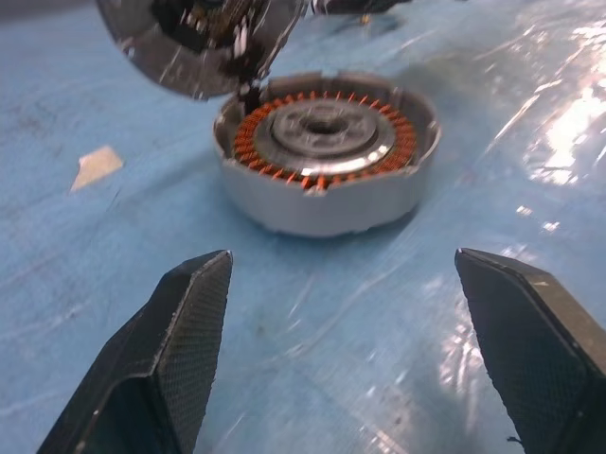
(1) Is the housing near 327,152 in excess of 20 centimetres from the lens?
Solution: no
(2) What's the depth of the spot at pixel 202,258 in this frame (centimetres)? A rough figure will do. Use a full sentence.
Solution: The camera is separated from the spot at pixel 202,258 by 9 centimetres.
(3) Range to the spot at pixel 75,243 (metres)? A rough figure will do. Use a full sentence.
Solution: From the viewpoint of this photo, the spot at pixel 75,243 is 0.16 metres away.
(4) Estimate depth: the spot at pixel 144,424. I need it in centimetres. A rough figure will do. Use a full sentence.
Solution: The camera is separated from the spot at pixel 144,424 by 6 centimetres.
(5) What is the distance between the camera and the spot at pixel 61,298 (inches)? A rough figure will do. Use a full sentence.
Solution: The z-distance from the camera to the spot at pixel 61,298 is 6 inches.
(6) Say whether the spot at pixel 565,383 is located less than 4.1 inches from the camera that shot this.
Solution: yes
